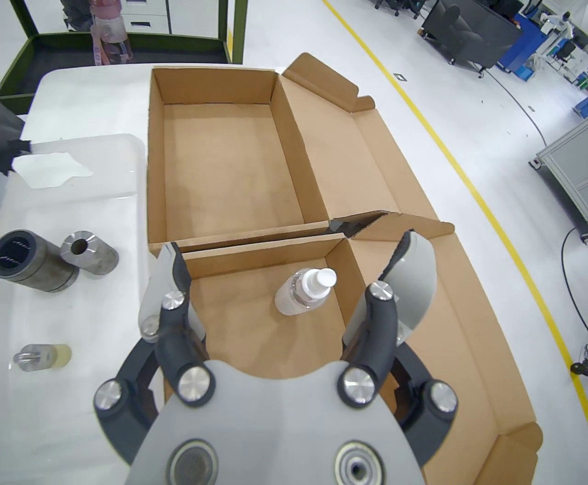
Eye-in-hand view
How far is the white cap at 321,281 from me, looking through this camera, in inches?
6.7 in

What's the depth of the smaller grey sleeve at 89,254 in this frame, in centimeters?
22.9 cm

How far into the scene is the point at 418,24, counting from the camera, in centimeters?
295.6 cm

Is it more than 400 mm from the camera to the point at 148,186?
no

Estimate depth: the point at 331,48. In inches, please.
74.7 in

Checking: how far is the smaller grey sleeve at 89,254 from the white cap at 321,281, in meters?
0.244 m

